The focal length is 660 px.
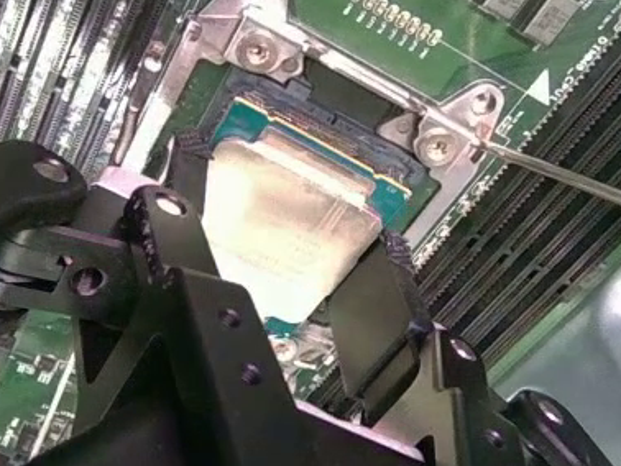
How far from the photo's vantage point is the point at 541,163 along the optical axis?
15.6cm

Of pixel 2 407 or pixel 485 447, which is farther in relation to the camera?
pixel 2 407

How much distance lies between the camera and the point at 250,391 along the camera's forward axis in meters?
0.07

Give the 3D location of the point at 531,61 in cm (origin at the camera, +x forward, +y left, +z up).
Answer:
(14.9, -4.8, 3.7)

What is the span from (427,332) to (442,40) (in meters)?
0.06

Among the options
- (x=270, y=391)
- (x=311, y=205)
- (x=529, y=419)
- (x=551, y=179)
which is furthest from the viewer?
(x=551, y=179)

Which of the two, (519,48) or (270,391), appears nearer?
(270,391)

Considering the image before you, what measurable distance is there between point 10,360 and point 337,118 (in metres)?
0.12

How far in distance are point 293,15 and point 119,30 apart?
0.121ft

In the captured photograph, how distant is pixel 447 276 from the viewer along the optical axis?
17.8cm

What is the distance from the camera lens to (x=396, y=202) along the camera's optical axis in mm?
152

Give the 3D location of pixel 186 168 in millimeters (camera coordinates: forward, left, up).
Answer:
(128, 25, 13)

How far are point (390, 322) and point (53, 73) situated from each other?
0.09 metres

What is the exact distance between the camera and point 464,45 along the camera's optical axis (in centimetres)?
14.5

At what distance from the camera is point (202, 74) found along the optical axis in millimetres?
141

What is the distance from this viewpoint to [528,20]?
13.9 cm

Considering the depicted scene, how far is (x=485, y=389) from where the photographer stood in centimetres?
11.5

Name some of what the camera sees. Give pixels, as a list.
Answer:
- locking lever (603, 191)
